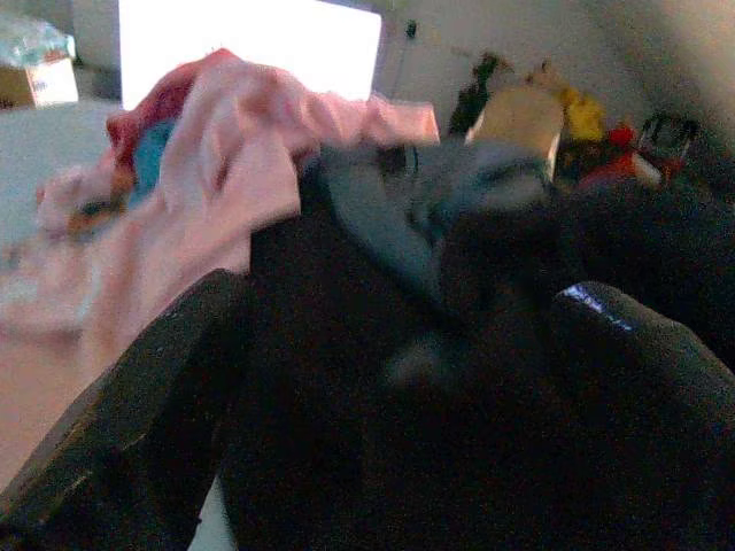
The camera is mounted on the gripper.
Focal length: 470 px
Query: Compare the depth of the surface at 131,494 and the surface at 165,286; which is closer to the camera?
Result: the surface at 131,494
Query: Camera-to-surface at 117,146 range?
Result: 0.269 meters
Query: Determine whether the surface at 294,102 is positioned at a distance of less than 0.3 meters from the camera. Answer yes or no.
Result: yes
Query: What's the range from the camera to the surface at 97,319?
Result: 0.163 meters
Query: What's the range from the camera to the surface at 706,434?
Result: 0.061 meters
Query: Estimate depth: the surface at 303,248.
Result: 0.166 meters
